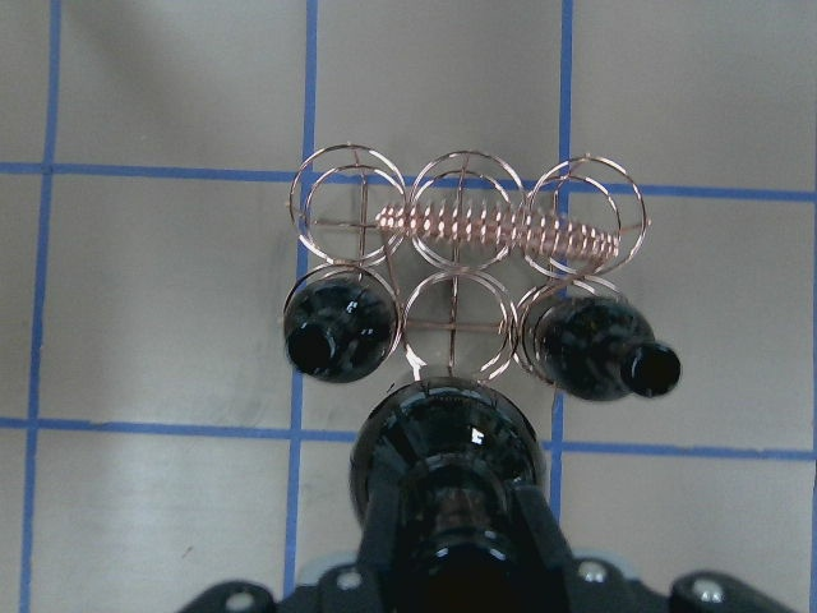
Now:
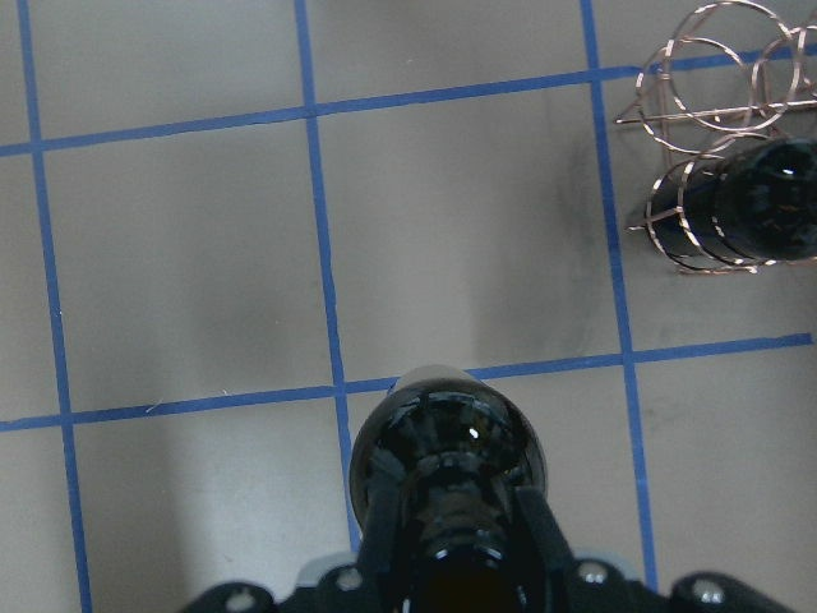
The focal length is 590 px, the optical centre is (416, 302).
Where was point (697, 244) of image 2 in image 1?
hidden
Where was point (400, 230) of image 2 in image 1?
[111, 288]
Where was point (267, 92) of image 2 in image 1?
[13, 145]
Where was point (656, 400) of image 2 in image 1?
[315, 476]
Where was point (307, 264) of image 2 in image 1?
[23, 306]
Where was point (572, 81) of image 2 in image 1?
[284, 179]
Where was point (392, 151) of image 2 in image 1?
[115, 216]
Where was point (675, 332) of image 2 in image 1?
[342, 418]
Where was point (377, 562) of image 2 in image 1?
on the gripper
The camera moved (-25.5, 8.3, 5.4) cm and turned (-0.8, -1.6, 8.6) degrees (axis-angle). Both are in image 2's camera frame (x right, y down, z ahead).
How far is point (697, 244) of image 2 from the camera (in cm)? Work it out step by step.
Match in image 1: hidden, so can't triangulate
Depth ≈ 40.2 cm
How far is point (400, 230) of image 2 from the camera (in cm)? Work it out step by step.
Match in image 1: (111, 288)
Lens distortion: small
Corrected for the turn = (111, 288) rotated by (0.8, 1.6, -8.6) degrees = (132, 324)
Parallax in x = 132 − 400 = -268 px
Pixels from centre = 132 − 416 = -284 px
Depth = (focal length × move right − pixels from centre × move ahead) / parallax = (590 × (-25.5) − (-284) × 5.4) / (-268) = (-15045 − (-1533.6)) / (-268) = -13511.4 / (-268) = 50.4 cm
